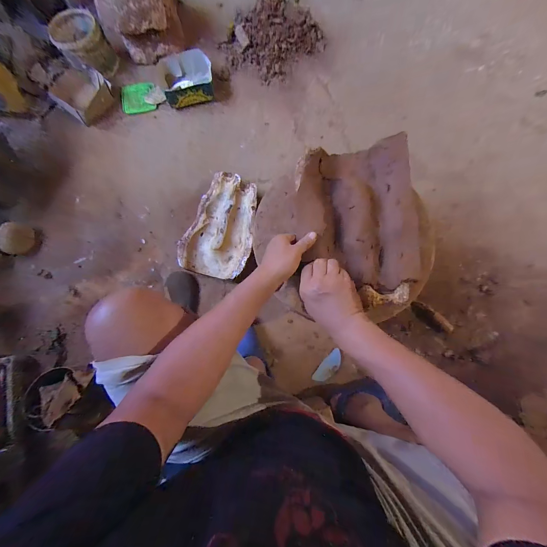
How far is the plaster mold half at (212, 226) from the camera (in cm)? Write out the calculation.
Edge pixels: (250, 182), (202, 275)
Real size ~ 35.3 cm
Size in the image = sqrt((250 - 202)**2 + (275 - 182)**2) = 105 px
Focal length ~ 240 px
Depth = focal length * real size / size in the image = 240 * 35.3 / 105 = 80.7 cm
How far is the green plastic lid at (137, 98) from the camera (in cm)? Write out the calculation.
Edge pixels: (121, 105), (157, 105)
Real size ~ 14.1 cm
Size in the image = 157 - 121 = 36 px
Depth = focal length * real size / size in the image = 240 * 14.1 / 36 = 94.0 cm
